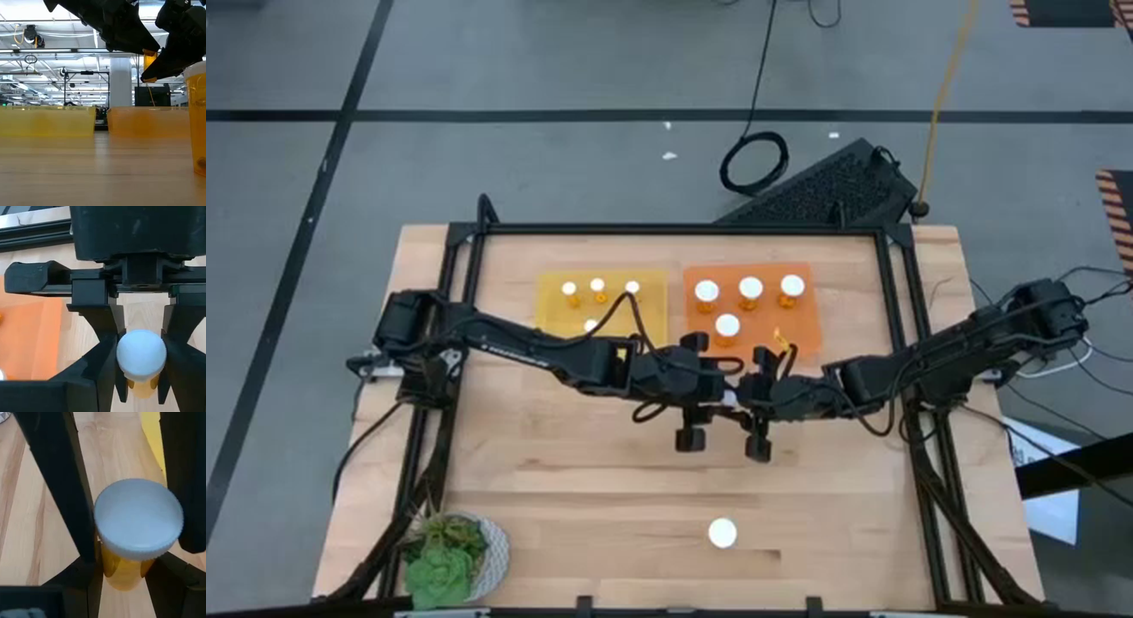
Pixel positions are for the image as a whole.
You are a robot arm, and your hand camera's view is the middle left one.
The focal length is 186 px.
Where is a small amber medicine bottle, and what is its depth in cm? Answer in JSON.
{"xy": [141, 356], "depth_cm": 9.3}
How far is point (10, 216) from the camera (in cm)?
51.2
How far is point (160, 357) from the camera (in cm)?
9.2
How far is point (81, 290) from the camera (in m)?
0.111
